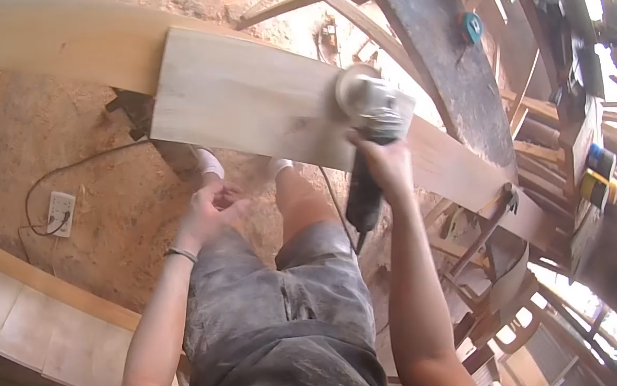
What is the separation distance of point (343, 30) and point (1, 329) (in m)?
1.65

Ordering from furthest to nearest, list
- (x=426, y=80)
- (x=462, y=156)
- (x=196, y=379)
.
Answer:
(x=462, y=156), (x=426, y=80), (x=196, y=379)

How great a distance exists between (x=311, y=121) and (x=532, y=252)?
2.43 metres

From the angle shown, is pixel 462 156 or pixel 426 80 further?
pixel 462 156

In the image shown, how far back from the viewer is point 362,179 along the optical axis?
1.779ft

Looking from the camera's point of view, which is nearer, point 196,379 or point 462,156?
point 196,379

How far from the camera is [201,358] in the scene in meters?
0.43

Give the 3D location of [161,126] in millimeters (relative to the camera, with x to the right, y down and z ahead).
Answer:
(-214, -104, 439)

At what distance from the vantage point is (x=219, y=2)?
97.3 cm

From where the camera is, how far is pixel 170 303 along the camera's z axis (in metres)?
0.42

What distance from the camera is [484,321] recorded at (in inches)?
66.74

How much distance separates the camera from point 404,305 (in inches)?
16.29

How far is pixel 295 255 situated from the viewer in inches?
25.46

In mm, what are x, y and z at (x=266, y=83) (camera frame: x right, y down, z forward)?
(-58, -168, 472)

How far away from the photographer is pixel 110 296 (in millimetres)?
1229

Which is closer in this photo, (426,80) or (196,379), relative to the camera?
(196,379)

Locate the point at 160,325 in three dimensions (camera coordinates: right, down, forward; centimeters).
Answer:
(-20.1, 18.6, 38.9)

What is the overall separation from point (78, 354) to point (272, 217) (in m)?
0.97

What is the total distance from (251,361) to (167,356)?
0.397 ft

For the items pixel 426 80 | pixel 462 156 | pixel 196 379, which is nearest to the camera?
pixel 196 379

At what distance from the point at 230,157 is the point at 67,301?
90.2cm

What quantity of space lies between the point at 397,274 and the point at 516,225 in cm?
80.0

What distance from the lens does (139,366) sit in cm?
33.1
